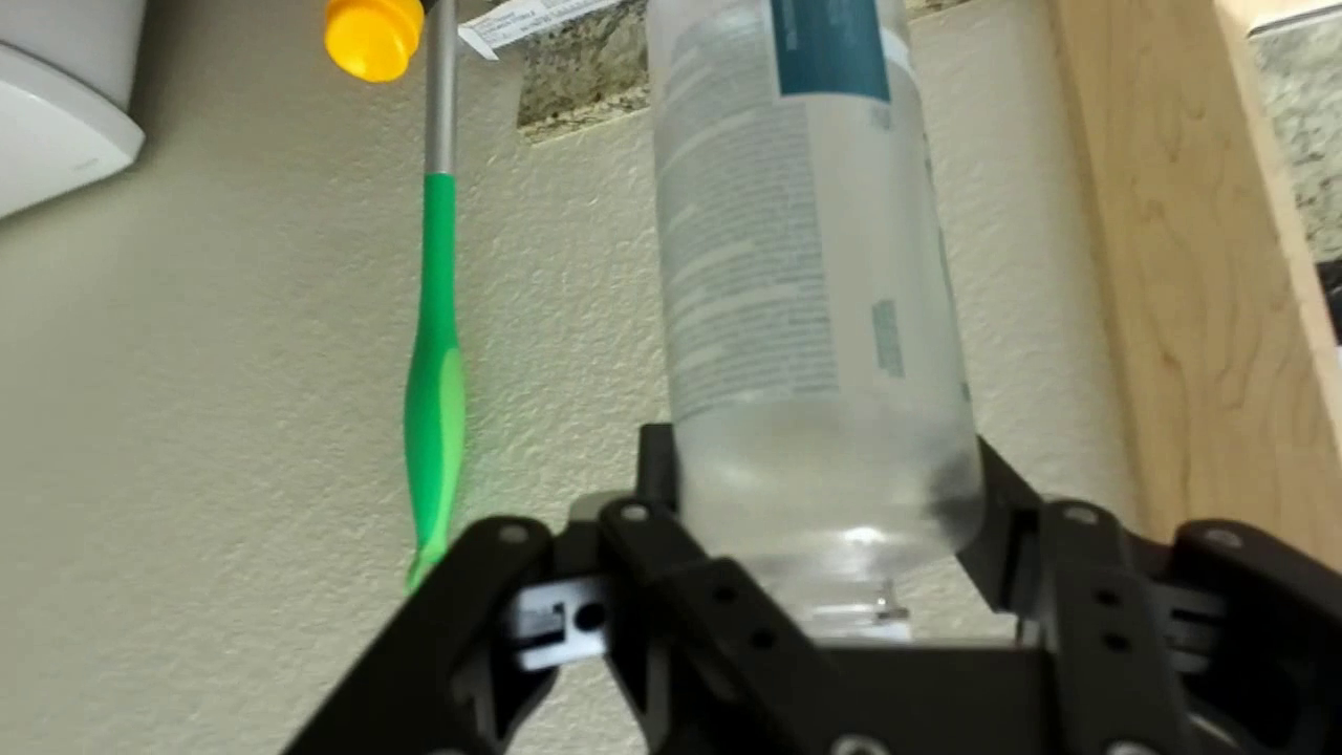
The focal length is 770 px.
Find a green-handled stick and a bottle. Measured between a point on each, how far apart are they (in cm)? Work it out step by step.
Green-handled stick: pixel (435, 389), depth ≈ 40.3 cm
Bottle: pixel (831, 478), depth ≈ 12.9 cm
Gap in the image plane ≈ 15.0 cm
Depth gap = 40.3 − 12.9 = 27.4 cm
Distance = √(gap in the image plane² + depth gap²) = √(15.0² + 27.4²) = 31.2 cm
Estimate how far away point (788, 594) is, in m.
0.136
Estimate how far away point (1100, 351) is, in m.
0.350
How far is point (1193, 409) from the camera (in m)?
0.316
